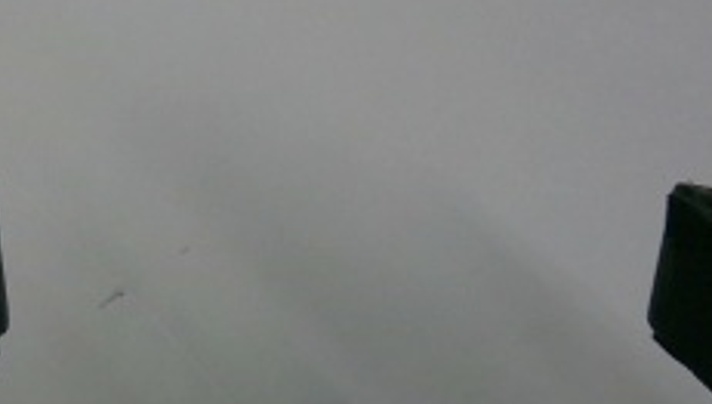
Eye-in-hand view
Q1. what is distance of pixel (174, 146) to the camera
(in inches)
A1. 6.4 in

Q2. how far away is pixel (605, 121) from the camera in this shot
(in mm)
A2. 193 mm

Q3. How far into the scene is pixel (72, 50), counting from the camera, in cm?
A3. 17.1 cm

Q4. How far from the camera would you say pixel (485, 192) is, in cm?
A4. 17.4 cm

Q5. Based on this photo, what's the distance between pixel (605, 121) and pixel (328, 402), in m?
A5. 0.110 m

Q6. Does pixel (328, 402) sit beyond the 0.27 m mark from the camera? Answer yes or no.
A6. No

